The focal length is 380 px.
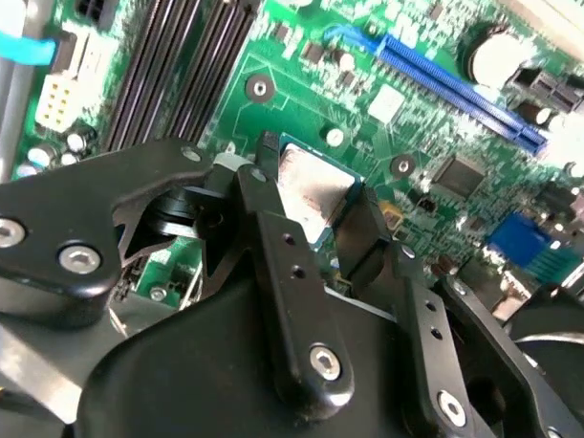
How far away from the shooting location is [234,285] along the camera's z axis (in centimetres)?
8.1

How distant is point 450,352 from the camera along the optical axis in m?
0.09

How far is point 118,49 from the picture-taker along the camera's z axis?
0.14 metres

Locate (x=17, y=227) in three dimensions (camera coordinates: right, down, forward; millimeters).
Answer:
(-45, 1, 61)

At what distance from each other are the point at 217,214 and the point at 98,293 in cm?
5.1

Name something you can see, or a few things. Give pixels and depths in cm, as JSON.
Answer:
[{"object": "cpu", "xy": [308, 180], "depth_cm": 14.9}, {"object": "green motherboard", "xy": [408, 103], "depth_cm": 16.5}]

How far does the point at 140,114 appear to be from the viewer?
153 millimetres

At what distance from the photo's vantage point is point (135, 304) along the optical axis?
0.22 m

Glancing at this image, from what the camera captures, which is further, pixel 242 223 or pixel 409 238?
pixel 409 238

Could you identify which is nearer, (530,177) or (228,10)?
(228,10)

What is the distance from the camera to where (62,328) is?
6.2cm

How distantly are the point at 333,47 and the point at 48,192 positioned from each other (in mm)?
120

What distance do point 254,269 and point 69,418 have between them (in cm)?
4.3

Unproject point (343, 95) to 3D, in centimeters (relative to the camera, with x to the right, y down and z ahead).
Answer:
(2.2, -5.3, 16.1)

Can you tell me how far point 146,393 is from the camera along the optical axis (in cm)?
5.4

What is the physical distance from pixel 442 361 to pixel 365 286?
0.05 meters

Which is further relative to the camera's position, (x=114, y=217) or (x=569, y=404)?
(x=569, y=404)

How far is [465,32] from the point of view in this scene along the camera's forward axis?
15.2 centimetres
